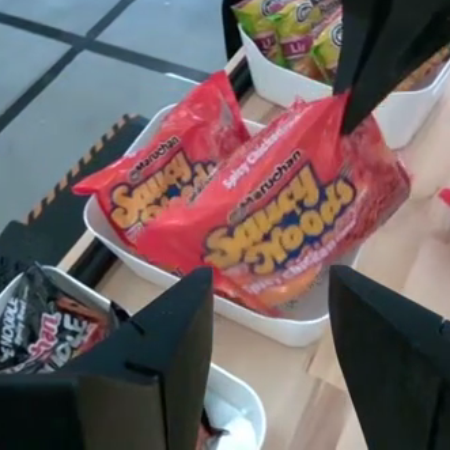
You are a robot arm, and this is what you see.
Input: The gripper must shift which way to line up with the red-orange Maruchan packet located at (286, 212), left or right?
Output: right
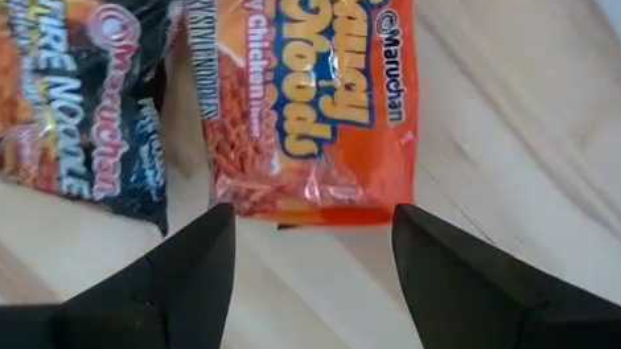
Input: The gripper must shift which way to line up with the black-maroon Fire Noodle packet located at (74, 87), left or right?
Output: left
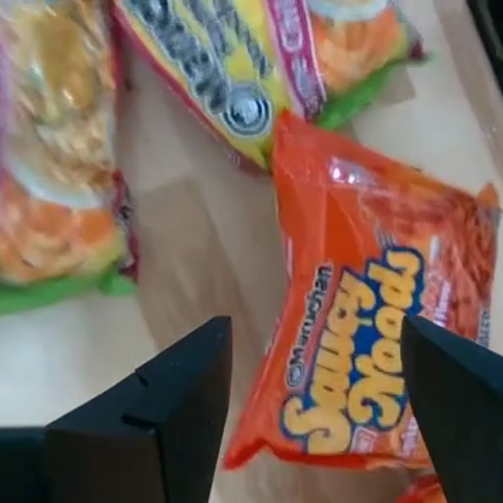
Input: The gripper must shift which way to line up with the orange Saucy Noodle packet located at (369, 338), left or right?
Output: right
